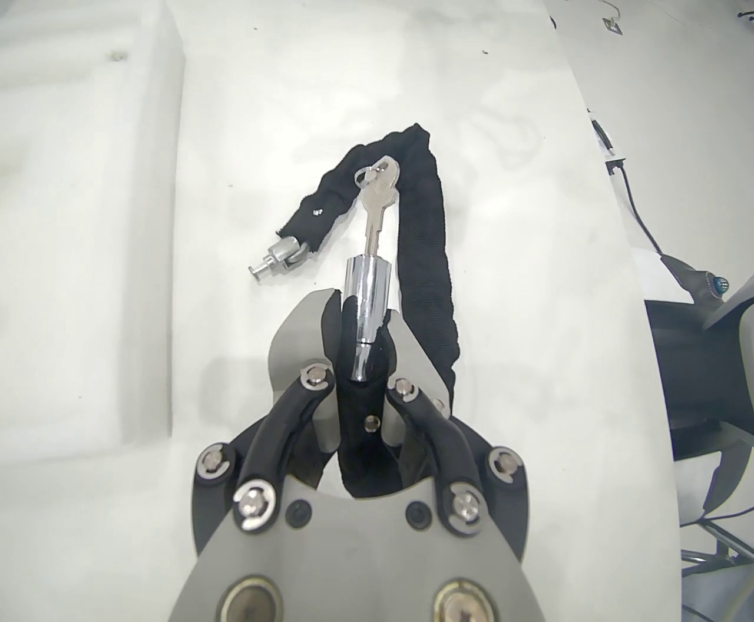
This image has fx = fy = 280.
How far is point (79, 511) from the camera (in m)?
0.131
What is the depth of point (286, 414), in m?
0.079
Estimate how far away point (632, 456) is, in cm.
18.7
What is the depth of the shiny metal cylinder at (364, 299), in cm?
11.6
